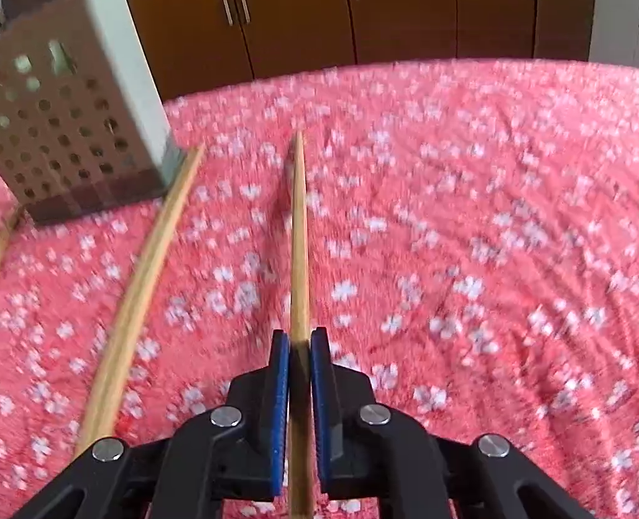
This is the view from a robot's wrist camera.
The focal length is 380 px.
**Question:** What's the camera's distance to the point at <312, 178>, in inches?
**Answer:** approximately 8.8 in

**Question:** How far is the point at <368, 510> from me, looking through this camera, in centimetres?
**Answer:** approximately 10.6 cm

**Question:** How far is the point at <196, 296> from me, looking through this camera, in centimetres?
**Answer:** approximately 17.4 cm

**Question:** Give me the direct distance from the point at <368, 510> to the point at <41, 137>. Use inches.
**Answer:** approximately 10.0 in

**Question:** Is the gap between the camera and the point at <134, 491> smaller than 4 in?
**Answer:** yes

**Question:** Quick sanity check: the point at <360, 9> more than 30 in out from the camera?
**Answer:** yes

